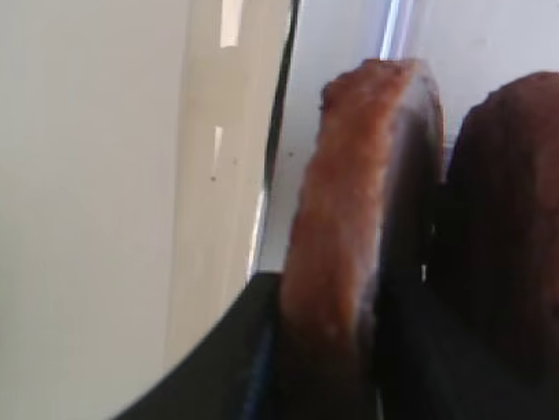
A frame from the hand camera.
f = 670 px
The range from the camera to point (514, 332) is 11.1 cm.
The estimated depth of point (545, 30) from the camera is 16.8 cm.
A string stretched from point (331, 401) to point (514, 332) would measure 3.5 cm.
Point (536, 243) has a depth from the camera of 10.5 cm.
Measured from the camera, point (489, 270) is 12.9 cm away.
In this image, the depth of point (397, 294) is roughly 10.7 cm.
